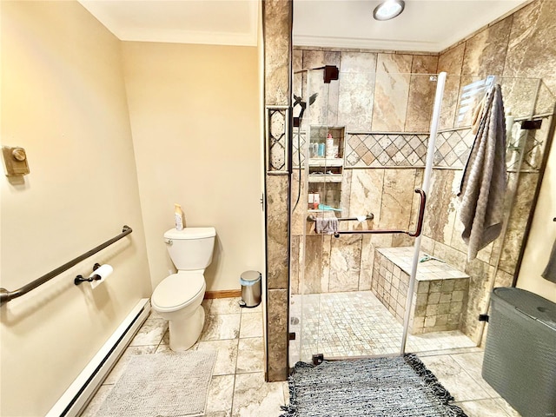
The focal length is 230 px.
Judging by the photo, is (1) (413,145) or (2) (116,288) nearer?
(2) (116,288)

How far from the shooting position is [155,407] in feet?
4.25

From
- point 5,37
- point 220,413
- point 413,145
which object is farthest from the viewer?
point 413,145

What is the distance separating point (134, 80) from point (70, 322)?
1.75m

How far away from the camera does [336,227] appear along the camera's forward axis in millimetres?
1676

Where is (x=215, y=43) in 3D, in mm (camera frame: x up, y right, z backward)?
(1320, -498, -1823)

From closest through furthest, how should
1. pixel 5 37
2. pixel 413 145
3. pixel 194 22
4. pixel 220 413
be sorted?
pixel 5 37 → pixel 220 413 → pixel 194 22 → pixel 413 145

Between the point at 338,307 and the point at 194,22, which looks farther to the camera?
the point at 338,307

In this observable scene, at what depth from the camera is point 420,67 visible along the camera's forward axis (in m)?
2.04

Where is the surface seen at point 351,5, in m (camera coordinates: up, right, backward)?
(1.33, 0.48, -1.49)

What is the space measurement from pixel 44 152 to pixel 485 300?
2.90 m

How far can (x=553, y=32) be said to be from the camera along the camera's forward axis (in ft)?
4.04

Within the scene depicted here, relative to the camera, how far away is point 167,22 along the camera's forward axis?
1646 millimetres

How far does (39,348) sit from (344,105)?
2.54 m

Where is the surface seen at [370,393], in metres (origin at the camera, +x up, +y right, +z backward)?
(-1.10, 0.55, -1.35)

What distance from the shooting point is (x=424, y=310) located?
1.79m

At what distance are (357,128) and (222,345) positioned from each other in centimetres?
214

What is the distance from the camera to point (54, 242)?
1187 millimetres

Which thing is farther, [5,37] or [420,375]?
[420,375]

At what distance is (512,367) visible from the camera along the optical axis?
4.00ft

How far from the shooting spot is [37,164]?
112 centimetres

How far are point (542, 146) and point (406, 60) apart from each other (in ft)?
4.05

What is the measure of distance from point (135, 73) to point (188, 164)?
796 mm
